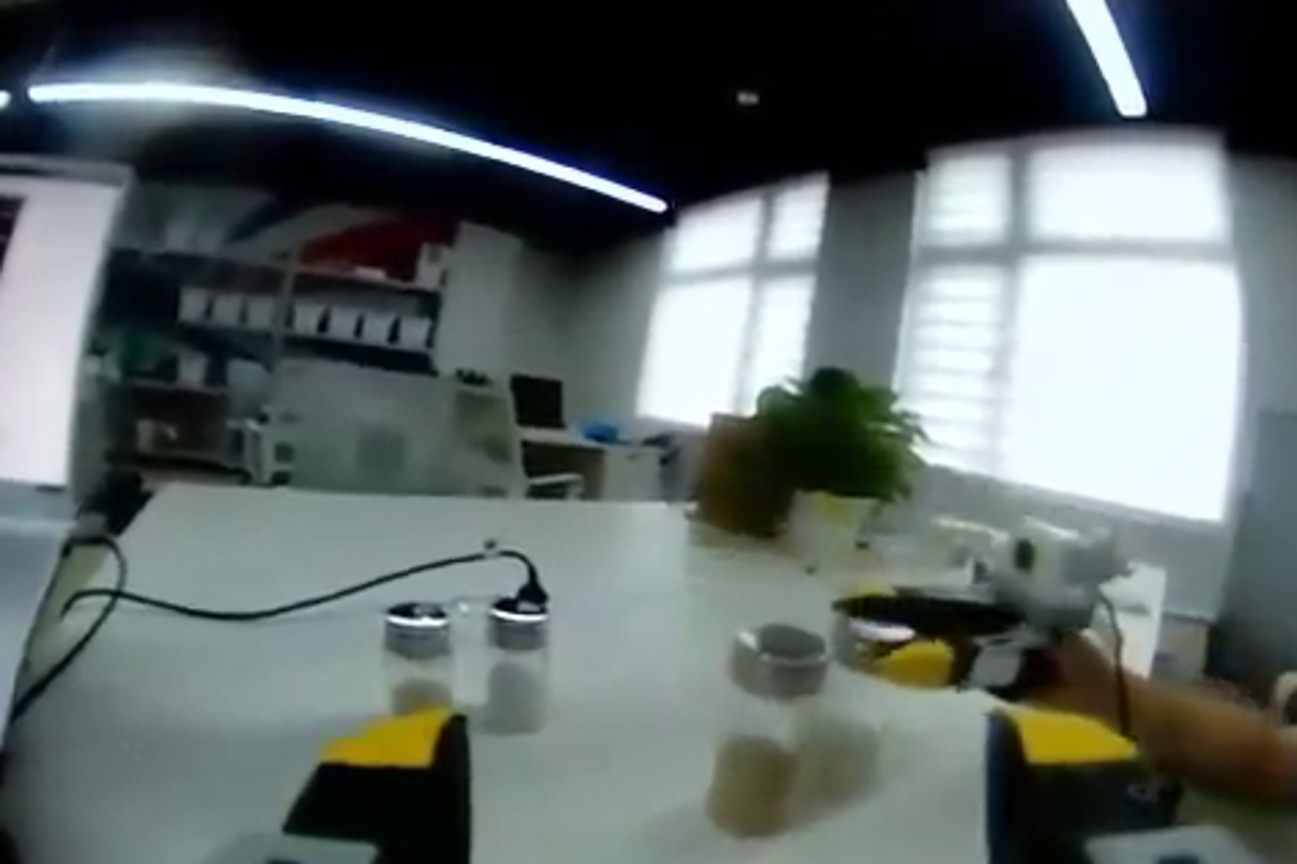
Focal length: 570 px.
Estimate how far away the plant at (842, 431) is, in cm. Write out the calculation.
Real span ≈ 34.2 cm
Endpoints: (752, 420), (918, 442)
Span in pixels = sqrt((918 - 752)^2 + (442 - 420)^2) = 167 px
Depth = focal length * real span / span in pixels = 570 * 34.2 / 167 = 116.7 cm
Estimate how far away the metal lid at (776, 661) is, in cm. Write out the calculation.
Real span ≈ 5.1 cm
Endpoints: (730, 661), (826, 661)
Span in pixels = 826 - 730 = 96 px
Depth = focal length * real span / span in pixels = 570 * 5.1 / 96 = 30.3 cm
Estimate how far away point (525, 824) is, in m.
0.26
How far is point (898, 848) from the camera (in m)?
0.28
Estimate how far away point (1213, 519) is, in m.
1.68
